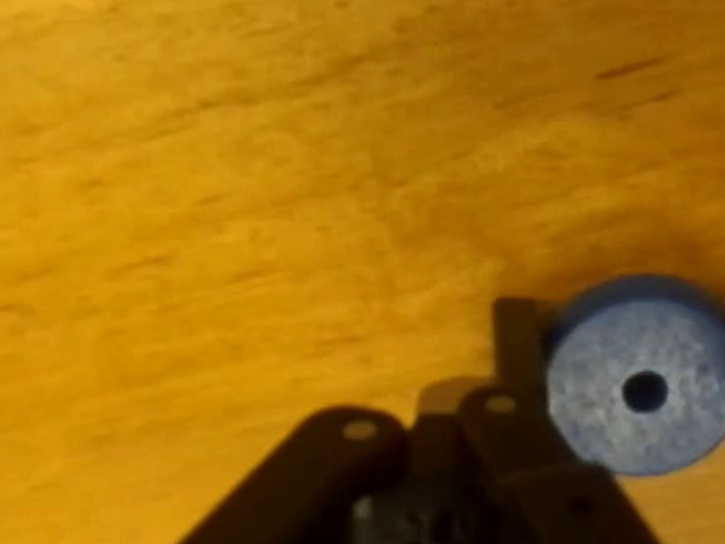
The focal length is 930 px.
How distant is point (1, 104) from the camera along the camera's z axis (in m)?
0.186

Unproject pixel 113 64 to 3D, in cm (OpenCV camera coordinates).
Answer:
(-4.5, -3.8, 17.9)

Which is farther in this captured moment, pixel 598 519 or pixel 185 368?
pixel 185 368

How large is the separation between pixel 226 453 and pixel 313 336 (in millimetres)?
32

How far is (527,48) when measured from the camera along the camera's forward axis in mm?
161

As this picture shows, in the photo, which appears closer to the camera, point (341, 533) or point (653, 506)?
point (341, 533)

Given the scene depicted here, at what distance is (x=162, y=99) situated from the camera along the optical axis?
0.178 meters

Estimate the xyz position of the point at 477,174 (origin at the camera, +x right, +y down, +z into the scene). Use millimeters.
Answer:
(21, -18, 169)

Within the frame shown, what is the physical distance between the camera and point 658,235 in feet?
0.538

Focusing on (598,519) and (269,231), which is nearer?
(598,519)

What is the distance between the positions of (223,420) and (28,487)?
0.047m

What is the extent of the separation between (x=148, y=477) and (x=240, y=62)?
0.287 ft

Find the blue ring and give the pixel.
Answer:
(693, 426)

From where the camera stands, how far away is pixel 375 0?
165mm

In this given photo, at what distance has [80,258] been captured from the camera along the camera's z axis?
0.625 ft

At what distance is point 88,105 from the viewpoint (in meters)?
0.182

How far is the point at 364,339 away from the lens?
0.182 metres

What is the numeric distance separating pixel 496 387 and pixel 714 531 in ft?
0.257
